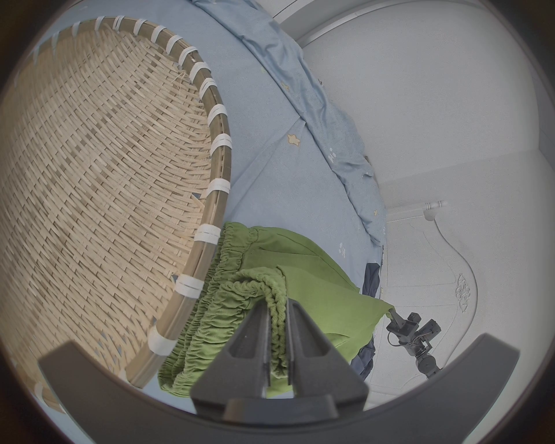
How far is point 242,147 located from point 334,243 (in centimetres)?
29.8

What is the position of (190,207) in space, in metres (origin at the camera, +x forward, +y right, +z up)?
(0.096, -0.061, 0.010)

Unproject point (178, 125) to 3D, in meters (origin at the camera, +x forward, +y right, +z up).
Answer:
(0.104, -0.088, 0.086)

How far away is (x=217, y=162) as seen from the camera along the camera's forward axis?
0.076 metres

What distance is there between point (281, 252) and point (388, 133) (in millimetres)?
1556

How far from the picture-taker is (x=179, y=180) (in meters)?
0.103

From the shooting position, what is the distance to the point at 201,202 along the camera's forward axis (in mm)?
94

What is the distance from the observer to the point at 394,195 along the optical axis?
1.242 m

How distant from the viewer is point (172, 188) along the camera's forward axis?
0.332 ft

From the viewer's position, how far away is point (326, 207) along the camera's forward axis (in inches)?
13.87

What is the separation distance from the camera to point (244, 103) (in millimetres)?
208

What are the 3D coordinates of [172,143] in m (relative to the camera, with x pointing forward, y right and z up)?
(0.105, -0.092, 0.069)

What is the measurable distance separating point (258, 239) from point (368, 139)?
1.547m

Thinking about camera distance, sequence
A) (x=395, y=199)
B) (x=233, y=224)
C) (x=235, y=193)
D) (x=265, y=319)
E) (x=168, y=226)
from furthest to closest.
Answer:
(x=395, y=199)
(x=235, y=193)
(x=233, y=224)
(x=168, y=226)
(x=265, y=319)

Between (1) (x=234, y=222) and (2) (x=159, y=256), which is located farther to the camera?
(1) (x=234, y=222)

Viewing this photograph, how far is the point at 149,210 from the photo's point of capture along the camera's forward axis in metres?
0.093

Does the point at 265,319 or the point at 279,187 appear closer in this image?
the point at 265,319

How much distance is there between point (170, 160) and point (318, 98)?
442 millimetres

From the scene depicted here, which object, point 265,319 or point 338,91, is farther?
point 338,91

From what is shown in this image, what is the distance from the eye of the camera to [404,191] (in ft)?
3.880

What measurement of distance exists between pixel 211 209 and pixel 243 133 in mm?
177

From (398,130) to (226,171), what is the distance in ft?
5.341

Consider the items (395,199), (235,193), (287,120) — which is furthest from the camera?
(395,199)
